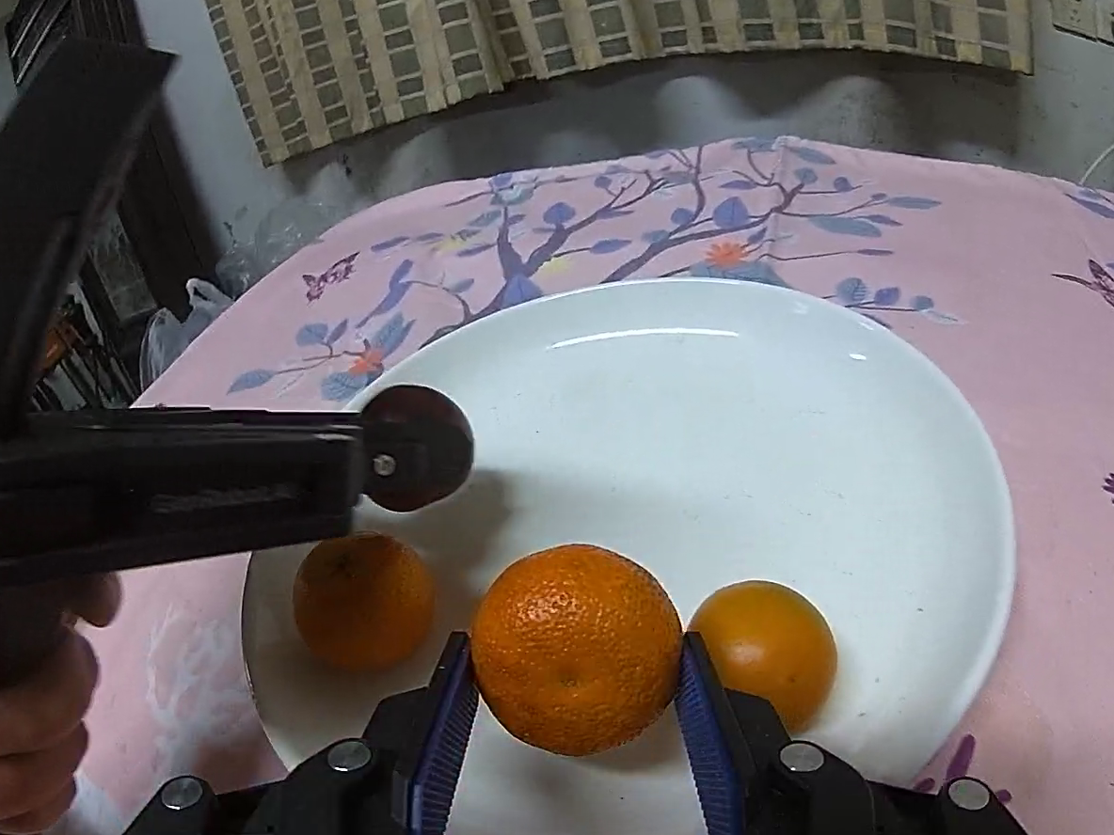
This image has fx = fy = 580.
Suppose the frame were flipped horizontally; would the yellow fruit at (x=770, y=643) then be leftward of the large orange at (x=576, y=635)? Yes
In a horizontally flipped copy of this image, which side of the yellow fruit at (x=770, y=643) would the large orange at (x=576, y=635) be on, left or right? Right
